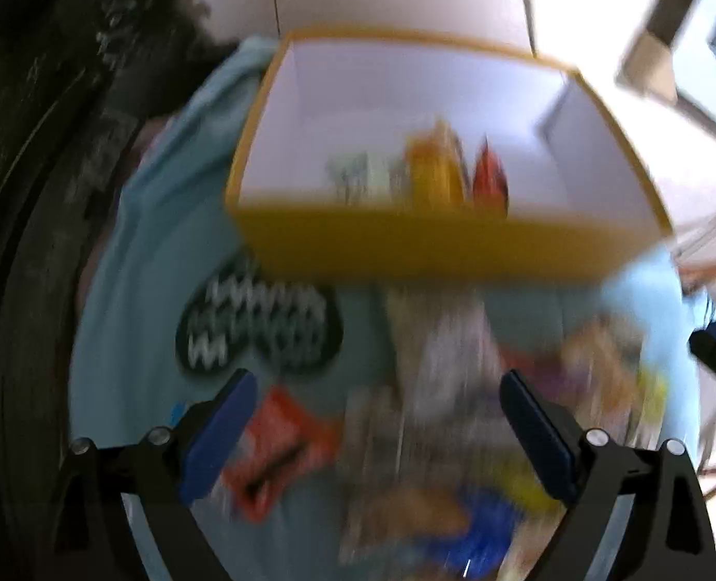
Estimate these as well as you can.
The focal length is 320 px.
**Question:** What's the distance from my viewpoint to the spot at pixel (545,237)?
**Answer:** Roughly 16.9 cm

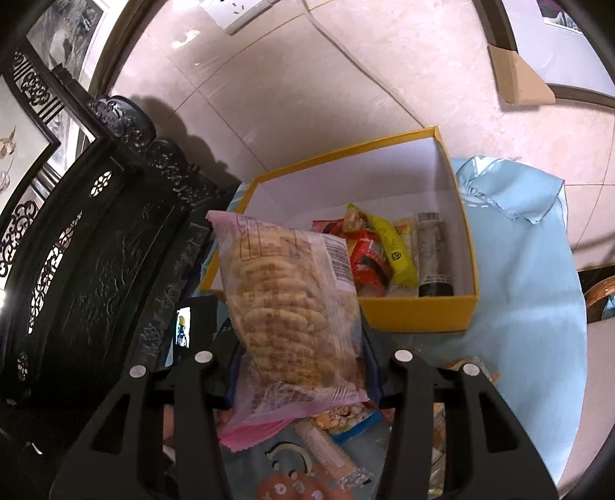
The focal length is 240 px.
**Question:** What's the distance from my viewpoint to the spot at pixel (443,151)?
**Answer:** Roughly 22.3 cm

